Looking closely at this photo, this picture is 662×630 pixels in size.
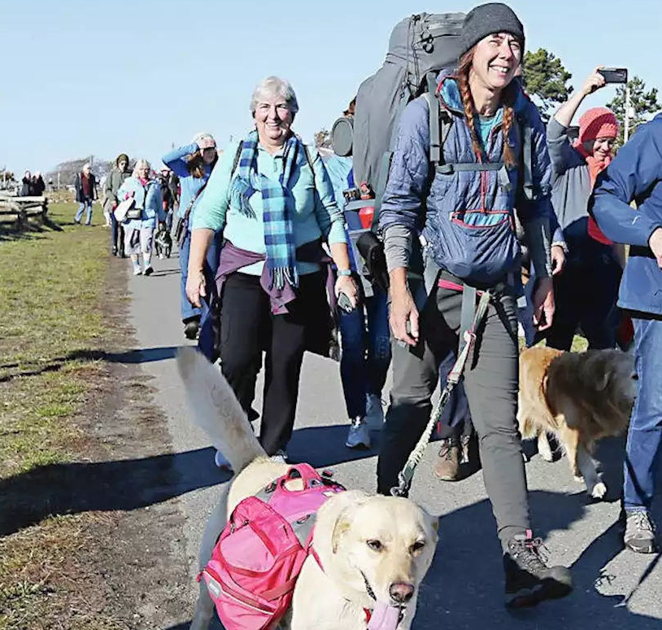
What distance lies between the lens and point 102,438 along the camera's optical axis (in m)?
7.37

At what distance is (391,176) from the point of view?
173 inches

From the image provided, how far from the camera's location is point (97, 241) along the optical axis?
32811 millimetres

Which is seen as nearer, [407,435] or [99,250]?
[407,435]

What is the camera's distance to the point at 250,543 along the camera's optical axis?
3346 mm

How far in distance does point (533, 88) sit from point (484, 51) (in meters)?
63.7

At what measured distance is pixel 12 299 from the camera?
16.0 metres

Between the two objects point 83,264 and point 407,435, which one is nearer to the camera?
point 407,435

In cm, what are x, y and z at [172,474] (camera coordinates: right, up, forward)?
(-94, -95, 643)

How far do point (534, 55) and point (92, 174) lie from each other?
108ft

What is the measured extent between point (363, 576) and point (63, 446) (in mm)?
4378

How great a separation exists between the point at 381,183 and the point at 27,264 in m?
18.8

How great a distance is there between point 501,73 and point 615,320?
328cm

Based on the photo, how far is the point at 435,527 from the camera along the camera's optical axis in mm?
3222

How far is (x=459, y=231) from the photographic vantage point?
432 cm

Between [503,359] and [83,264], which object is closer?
[503,359]

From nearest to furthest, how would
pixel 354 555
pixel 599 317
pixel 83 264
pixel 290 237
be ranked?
pixel 354 555 → pixel 290 237 → pixel 599 317 → pixel 83 264

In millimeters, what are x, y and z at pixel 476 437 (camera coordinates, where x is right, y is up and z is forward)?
(851, -717, 6243)

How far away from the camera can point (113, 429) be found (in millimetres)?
7686

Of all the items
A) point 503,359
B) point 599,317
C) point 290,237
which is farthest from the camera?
point 599,317

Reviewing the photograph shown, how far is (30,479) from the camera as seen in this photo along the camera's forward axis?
20.3 ft

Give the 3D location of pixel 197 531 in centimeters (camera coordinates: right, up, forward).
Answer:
(-66, -107, 533)

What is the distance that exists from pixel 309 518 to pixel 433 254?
1.50m
